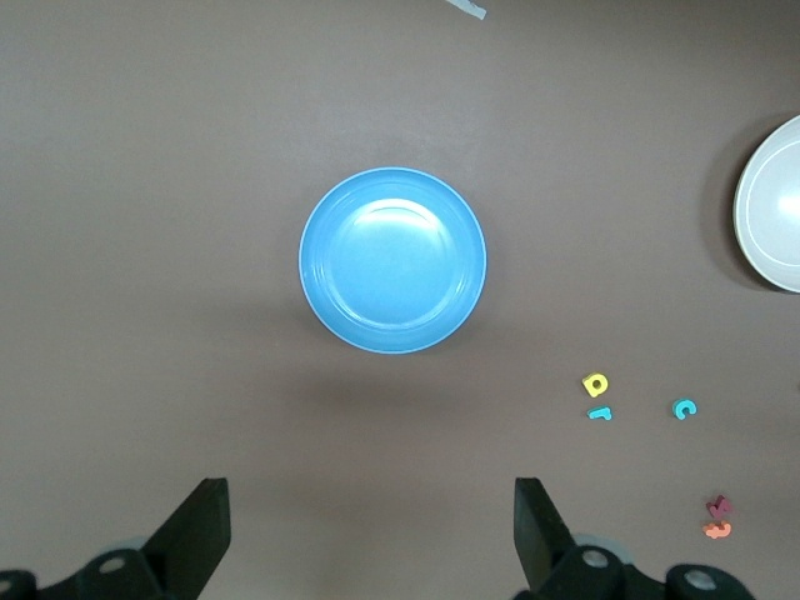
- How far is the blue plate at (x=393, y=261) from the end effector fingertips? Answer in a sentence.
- The straight-line distance between the gripper tips and the blue plate at (x=393, y=261) is 38.2 cm.
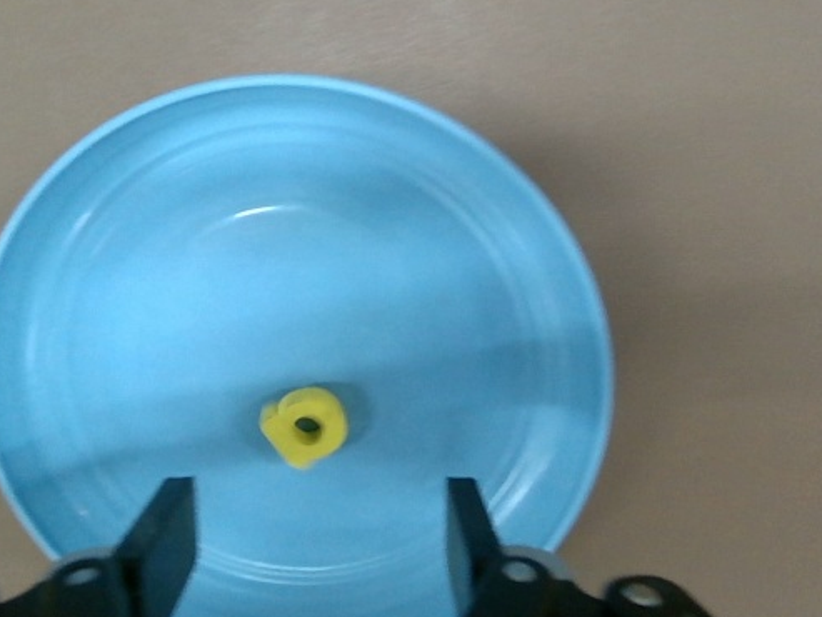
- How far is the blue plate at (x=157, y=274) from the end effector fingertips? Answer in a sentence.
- The straight-line distance between the gripper tips and the blue plate at (x=157, y=274) is 9.4 cm.
